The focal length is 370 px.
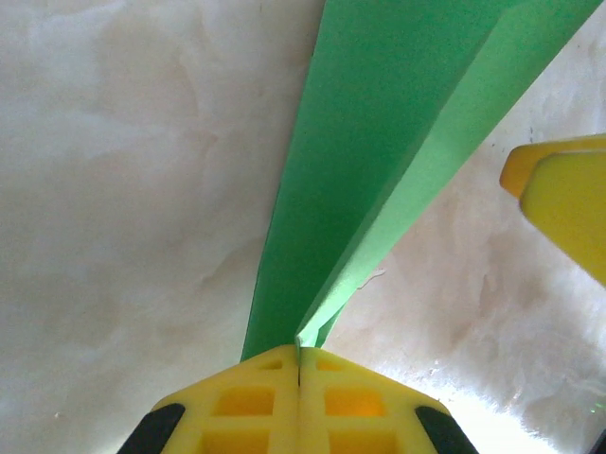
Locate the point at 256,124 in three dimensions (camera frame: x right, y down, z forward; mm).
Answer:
(-11, -29, 102)

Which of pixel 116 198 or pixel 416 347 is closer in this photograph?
pixel 116 198

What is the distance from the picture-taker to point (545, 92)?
18.0cm

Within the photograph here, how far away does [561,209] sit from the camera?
0.079 m

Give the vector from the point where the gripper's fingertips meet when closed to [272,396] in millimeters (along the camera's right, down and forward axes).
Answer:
(-5, -3, -24)

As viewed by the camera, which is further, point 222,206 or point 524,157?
point 524,157

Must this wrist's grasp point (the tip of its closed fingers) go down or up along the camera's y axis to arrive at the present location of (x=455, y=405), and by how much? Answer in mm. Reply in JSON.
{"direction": "down", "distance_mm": 45}

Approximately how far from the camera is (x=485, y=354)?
0.176 meters

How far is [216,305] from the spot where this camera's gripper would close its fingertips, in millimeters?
28

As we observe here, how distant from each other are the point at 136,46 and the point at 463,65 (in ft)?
0.258

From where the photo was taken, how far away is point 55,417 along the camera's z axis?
84 mm

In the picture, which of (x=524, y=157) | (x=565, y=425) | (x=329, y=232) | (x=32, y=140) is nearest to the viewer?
(x=32, y=140)

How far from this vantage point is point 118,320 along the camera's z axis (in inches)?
3.50

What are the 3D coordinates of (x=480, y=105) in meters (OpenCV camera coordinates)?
(0.050, -0.034, 0.101)

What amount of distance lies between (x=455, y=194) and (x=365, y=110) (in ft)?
0.240

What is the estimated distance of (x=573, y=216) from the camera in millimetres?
77

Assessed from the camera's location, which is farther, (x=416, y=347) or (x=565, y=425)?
(x=565, y=425)

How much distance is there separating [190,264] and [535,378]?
20.9 centimetres

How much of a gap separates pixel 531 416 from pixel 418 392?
0.196 meters

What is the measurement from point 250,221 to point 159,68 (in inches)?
1.75

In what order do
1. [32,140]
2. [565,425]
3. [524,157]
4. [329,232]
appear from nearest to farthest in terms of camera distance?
[32,140]
[329,232]
[524,157]
[565,425]

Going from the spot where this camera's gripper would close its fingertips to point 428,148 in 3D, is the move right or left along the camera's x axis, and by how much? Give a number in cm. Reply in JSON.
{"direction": "right", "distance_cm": 3.3}

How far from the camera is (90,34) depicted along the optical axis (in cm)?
8.0

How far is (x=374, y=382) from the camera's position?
0.071 metres

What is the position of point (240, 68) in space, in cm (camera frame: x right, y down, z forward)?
(-1.5, -4.3, 9.8)

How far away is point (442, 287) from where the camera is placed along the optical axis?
0.504 ft
